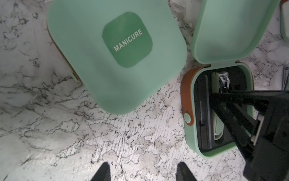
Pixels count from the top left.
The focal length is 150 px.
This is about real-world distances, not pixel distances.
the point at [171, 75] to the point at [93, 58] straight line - 7.5 cm
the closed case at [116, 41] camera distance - 12.5 cm
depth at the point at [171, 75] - 14.8 cm
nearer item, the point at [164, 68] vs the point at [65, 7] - The point at [65, 7]
